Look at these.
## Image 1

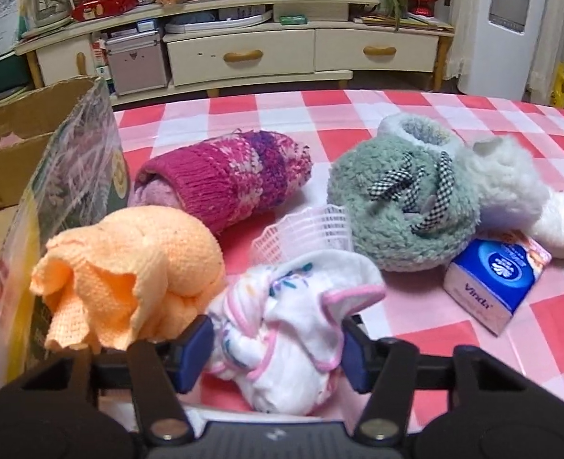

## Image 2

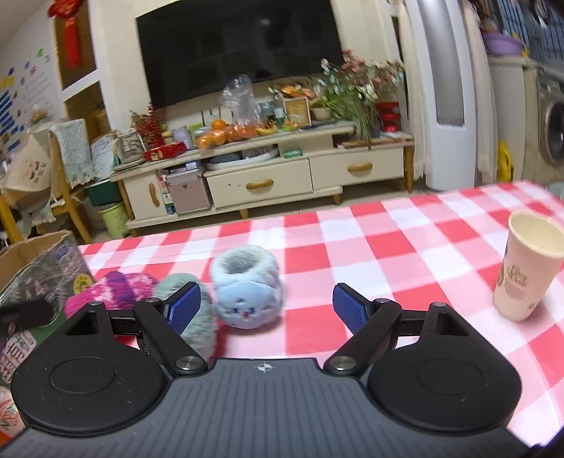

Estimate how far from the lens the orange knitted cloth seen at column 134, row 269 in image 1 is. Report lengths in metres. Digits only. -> 0.112
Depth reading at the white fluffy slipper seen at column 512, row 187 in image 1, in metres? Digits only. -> 0.176
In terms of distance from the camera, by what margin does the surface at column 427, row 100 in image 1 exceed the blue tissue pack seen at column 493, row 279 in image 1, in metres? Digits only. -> 0.215
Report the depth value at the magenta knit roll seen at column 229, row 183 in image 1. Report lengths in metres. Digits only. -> 0.200
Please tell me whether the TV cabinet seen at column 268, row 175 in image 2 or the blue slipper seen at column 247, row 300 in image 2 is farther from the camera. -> TV cabinet
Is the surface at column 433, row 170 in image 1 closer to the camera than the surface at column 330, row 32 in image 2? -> yes
